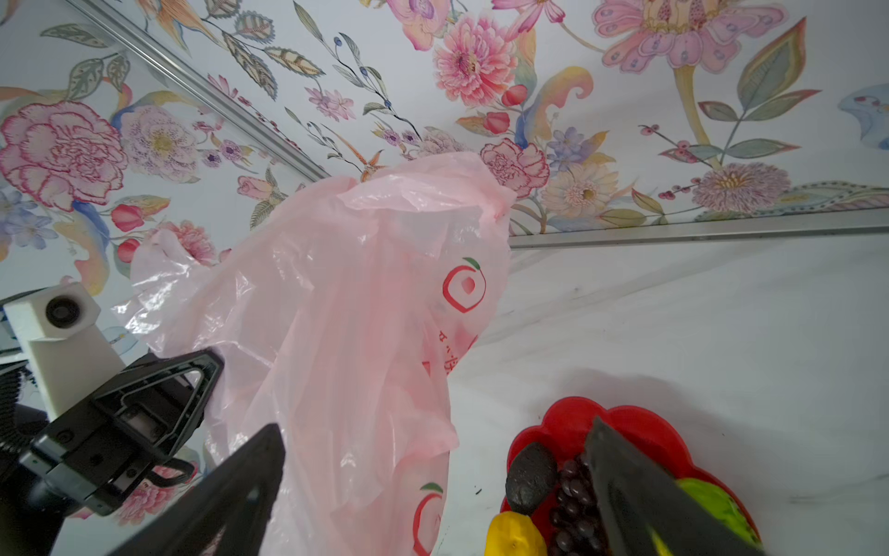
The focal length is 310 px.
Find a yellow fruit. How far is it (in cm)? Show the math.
Pixel: (514, 535)
Edge pixels: (487, 533), (540, 533)
Size in the image = 540 − 487 = 53 px
Actual size ≈ 5.8 cm
Distance = focal length × actual size ÷ size in the image = 310 × 5.8 ÷ 53 = 33.9 cm
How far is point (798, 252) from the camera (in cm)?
36.3
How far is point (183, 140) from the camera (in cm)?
62.0
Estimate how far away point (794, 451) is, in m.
0.302
